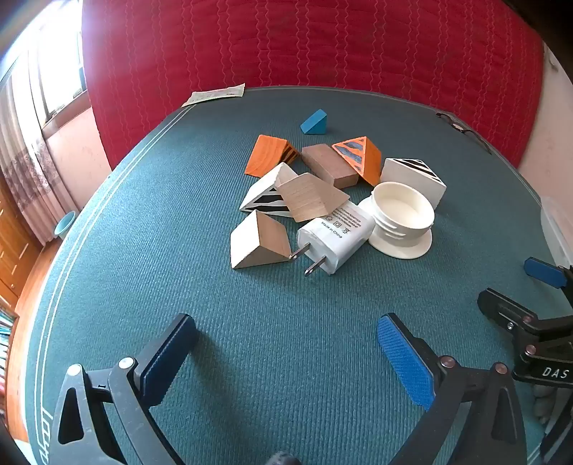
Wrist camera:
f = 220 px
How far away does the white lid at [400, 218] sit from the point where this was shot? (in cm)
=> 14.0 cm
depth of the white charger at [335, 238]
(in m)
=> 0.121 m
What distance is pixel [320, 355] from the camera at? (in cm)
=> 10.3 cm
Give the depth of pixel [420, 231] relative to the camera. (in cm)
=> 12.6 cm
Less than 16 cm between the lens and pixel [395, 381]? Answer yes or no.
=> yes
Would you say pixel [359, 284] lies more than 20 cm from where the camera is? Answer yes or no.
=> no
